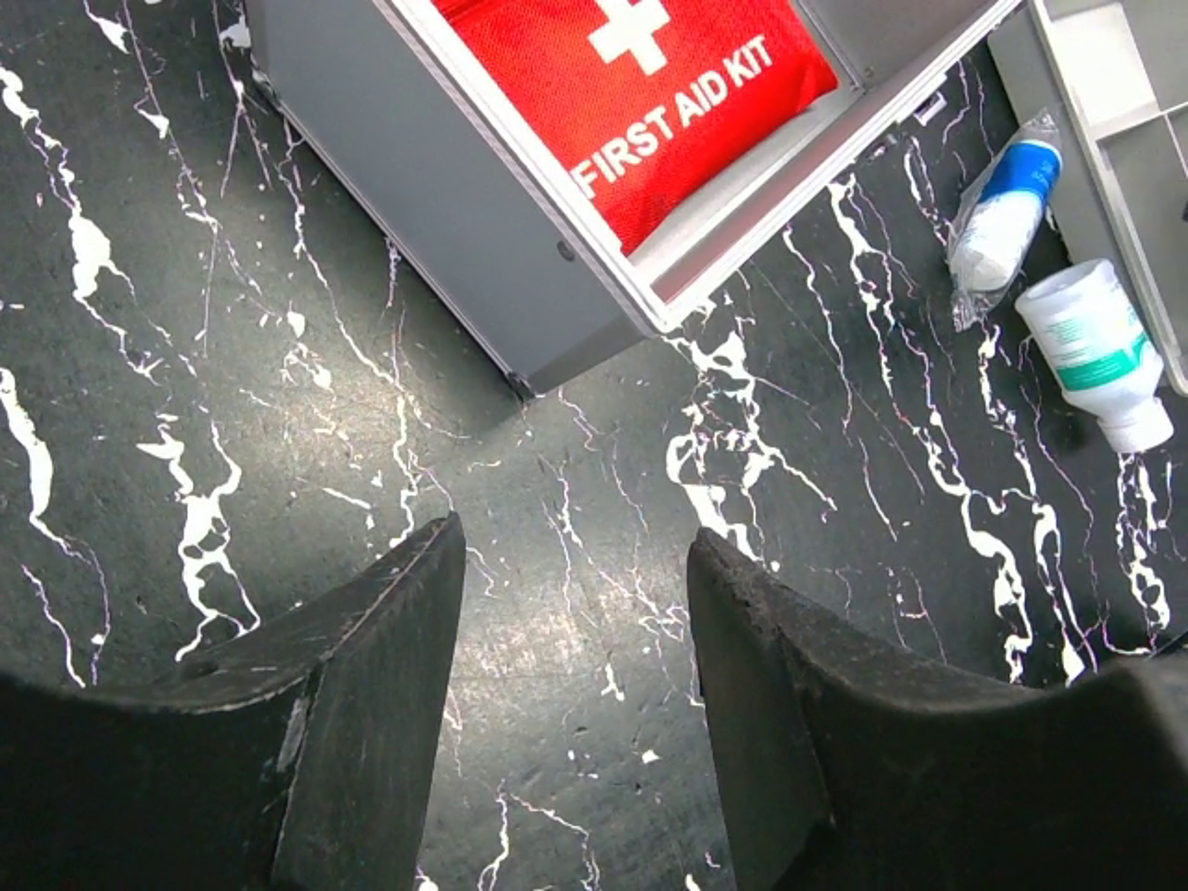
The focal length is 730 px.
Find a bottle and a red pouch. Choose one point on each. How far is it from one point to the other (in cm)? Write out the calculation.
Bottle: at (1083, 320), depth ≈ 36.2 cm
Red pouch: at (645, 93), depth ≈ 27.8 cm
Difference in the image plane ≈ 23.9 cm
Depth difference = 36.2 − 27.8 = 8.4 cm
Distance = √(difference in the image plane² + depth difference²) = √(23.9² + 8.4²) = 25.3 cm
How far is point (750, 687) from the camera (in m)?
0.09
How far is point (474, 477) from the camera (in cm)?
28.0
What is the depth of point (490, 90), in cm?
17.6
